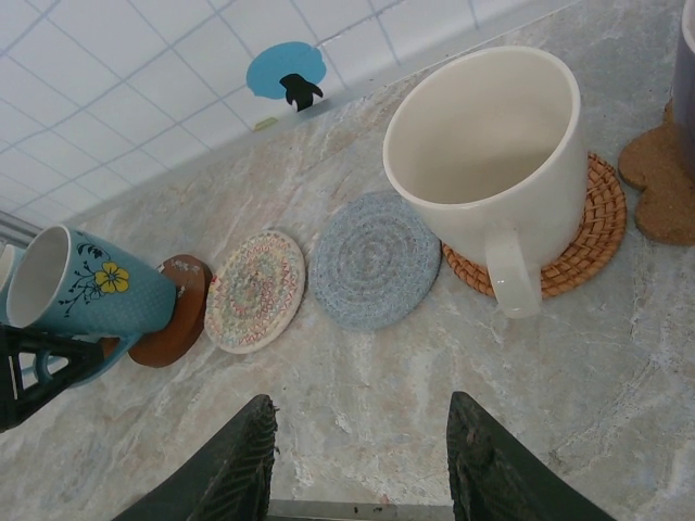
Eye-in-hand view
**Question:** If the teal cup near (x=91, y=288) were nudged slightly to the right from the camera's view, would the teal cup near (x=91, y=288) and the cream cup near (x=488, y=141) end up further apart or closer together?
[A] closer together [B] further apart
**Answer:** A

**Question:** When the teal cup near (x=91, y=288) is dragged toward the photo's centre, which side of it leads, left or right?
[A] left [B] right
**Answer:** B

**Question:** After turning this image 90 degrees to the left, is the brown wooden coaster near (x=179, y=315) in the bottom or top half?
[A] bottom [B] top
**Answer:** A

